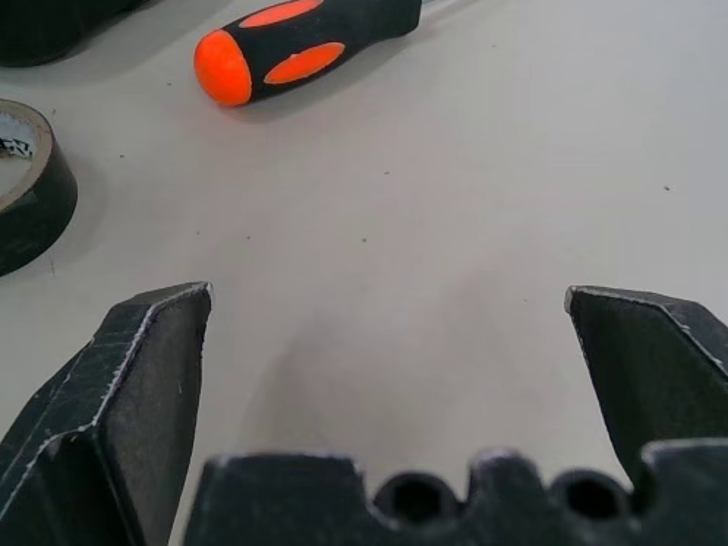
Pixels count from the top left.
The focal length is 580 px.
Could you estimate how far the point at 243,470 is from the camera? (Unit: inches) 2.0 in.
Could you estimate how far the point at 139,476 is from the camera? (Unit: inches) 2.5 in.
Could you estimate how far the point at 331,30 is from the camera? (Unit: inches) 7.3 in.
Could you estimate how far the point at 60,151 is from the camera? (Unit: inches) 6.0 in.
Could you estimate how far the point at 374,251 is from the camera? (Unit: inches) 6.0 in.
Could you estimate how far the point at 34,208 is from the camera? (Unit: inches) 5.4 in.
